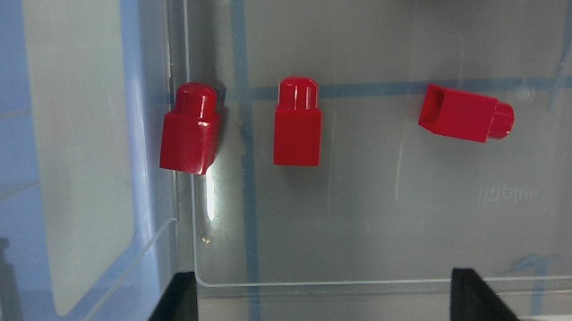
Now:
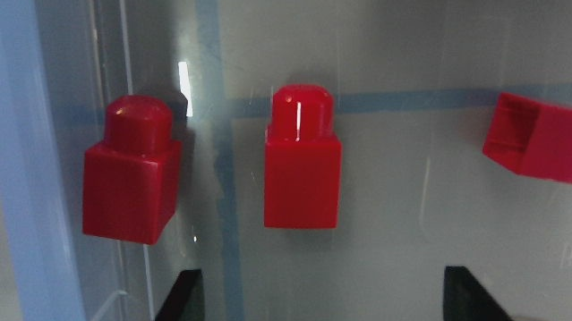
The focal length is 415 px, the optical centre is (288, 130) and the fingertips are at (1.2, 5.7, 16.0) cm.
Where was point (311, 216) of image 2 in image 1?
[303, 157]
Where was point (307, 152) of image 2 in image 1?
[300, 117]
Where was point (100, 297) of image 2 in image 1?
[162, 218]
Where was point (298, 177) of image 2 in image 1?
[295, 132]
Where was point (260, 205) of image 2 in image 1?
[269, 155]
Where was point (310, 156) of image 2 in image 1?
[302, 119]
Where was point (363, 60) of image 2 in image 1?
[339, 63]
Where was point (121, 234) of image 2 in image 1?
[183, 168]
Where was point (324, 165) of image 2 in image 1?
[311, 125]
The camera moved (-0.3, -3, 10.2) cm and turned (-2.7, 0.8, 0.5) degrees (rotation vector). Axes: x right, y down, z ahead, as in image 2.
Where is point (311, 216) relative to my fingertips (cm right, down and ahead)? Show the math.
In image 1: (303, 157)
Lens distortion: small
Without the rotation = (303, 157) rotated by (2.7, -0.8, -0.5) degrees = (297, 137)
Disparity in y = 137 − 216 = -79 px
Pixels from centre = 137 − 130 = 7 px
Depth = (focal length × move down − pixels from centre × move ahead) / disparity = (415 × (-3) − 7 × 10.2) / (-79) = (-1245 − 71.4) / (-79) = -1316.4 / (-79) = 16.7 cm
Right of the camera = (x − centre x) × depth / focal length = (311 − 288) × 16.7 / 415 = 0.9 cm
Down from the camera = (y − centre y) × depth / focal length = (216 − 130) × 16.7 / 415 = 3.5 cm
From the fingertips = (right, down, depth) − fingertips = (0.9, 3.5, 16.7) − (1.2, 5.7, 16.0) = (-0.3, -2.2, 0.7) cm
Would closing now pinch that exact spot? no
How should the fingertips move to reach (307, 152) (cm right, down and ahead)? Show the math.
In image 1: (300, 117)
Lens distortion: small
Without the rotation = (300, 117) rotated by (2.7, -0.8, -0.5) degrees = (294, 97)
Disparity in y = 97 − 152 = -55 px
Pixels from centre = 97 − 130 = -33 px
Depth = (focal length × move down − pixels from centre × move ahead) / disparity = (415 × (-3) − (-33) × 10.2) / (-55) = (-1245 − (-336.6)) / (-55) = -908.4 / (-55) = 16.5 cm
Right of the camera = (x − centre x) × depth / focal length = (307 − 288) × 16.5 / 415 = 0.8 cm
Down from the camera = (y − centre y) × depth / focal length = (152 − 130) × 16.5 / 415 = 0.9 cm
From the fingertips = (right, down, depth) − fingertips = (0.8, 0.9, 16.5) − (1.2, 5.7, 16.0) = (-0.4, -4.8, 0.5) cm
Would closing now pinch that exact spot? no
